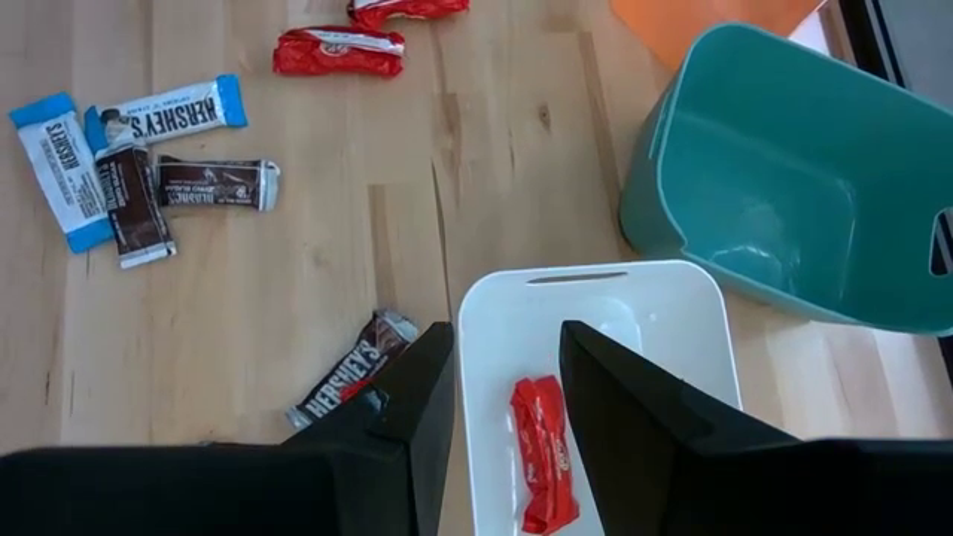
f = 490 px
What planar move lines the claw up with the dark brown bar, no forward motion? Tell me briefly.
Slide 8.2 cm to the left and 10.3 cm down.
How much further along its pointing direction must the tool tip go to reach the level of the dark brown bar? Tell me briefly.
The dark brown bar is 14.6 cm ahead.
